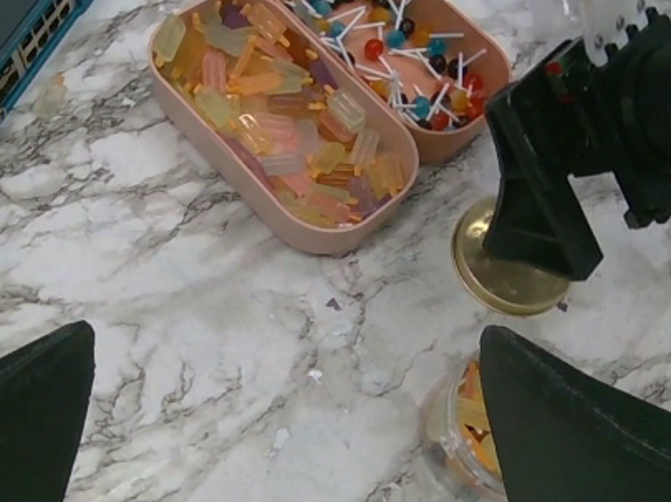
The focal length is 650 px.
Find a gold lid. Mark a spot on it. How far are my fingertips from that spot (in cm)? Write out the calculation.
Where the fingertips would meet: at (285, 340), depth ≈ 14.9 cm
Gold lid: at (521, 290), depth ≈ 41.6 cm
Forward = object depth − fingertip depth = 41.6 − 14.9 = 26.7 cm
Right of the fingertips ≈ 13.9 cm
Down from the fingertips ≈ 0.2 cm
Total distance = √(forward² + right² + down²) = √(26.7² + 13.9² + 0.2²) = 30.1 cm
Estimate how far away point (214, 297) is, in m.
0.397
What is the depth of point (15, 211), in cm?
40.0
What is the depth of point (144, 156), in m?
0.427
